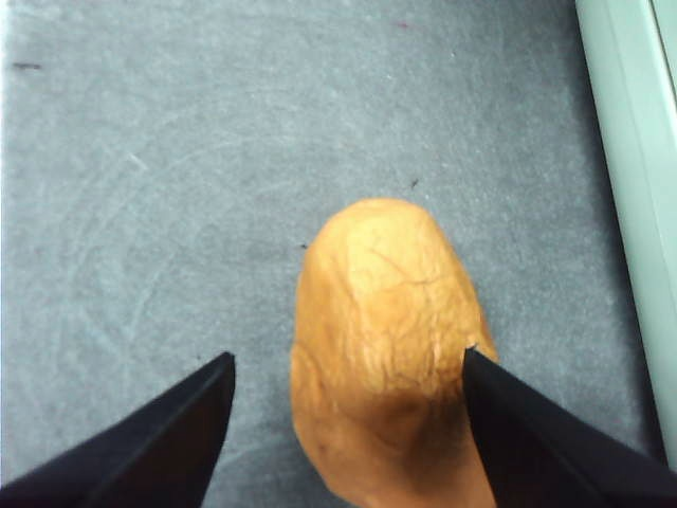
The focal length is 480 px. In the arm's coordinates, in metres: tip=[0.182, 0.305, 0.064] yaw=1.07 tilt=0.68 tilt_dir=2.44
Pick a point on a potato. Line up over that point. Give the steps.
Potato: pixel (381, 319)
Going straight down, the gripper lands at: (350, 367)
Offset right in the image ≈ 0.005 m
Offset up in the image ≈ 0.011 m
Image right, in the arm's axes = (cos(yaw), sin(yaw)) = (cos(1.07), sin(1.07)) = (0.480, 0.877)
Image up, in the arm's axes = (-sin(yaw), cos(yaw)) = (-0.877, 0.480)
Move = offset right × image right + offset up × image up = 0.005 × (0.480, 0.877) + 0.011 × (-0.877, 0.480) = (-0.007, 0.010) m
Target = tip + move = (0.182, 0.305) + (-0.007, 0.010) = (0.175, 0.315) m
Distance to move = √((-0.007)² + 0.010²) = 0.012 m
Lined up already (within 0.02 m)? 0.012 < 0.02, so yes
